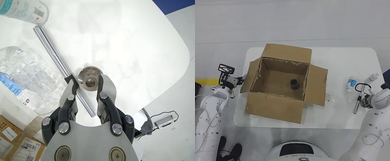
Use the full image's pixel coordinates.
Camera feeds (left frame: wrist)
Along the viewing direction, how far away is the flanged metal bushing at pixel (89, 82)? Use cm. 14 cm
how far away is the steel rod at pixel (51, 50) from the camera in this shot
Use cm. 13 cm
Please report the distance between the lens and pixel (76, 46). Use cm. 14 cm
